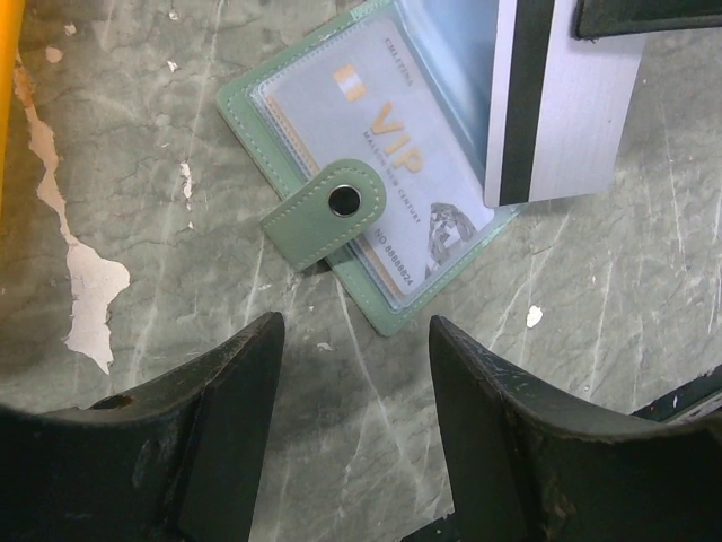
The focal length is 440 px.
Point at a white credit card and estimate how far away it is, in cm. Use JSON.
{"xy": [357, 101], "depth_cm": 15.3}
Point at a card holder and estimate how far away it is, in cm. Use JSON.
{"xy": [344, 121], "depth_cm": 15.2}
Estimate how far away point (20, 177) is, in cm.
12.2
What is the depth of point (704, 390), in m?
0.276
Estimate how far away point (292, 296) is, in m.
0.156
